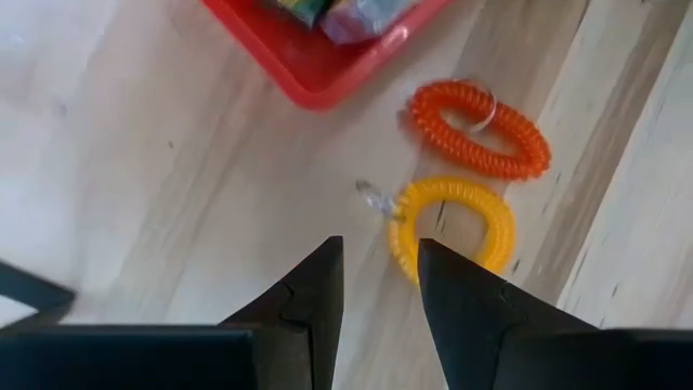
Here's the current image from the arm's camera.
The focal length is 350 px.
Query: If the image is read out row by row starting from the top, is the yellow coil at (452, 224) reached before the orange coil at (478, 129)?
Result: No.
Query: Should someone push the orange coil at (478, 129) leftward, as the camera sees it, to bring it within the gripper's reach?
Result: Yes.
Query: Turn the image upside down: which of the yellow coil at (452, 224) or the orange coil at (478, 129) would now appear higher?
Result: The yellow coil.
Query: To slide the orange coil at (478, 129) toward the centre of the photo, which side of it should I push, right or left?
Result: Right.
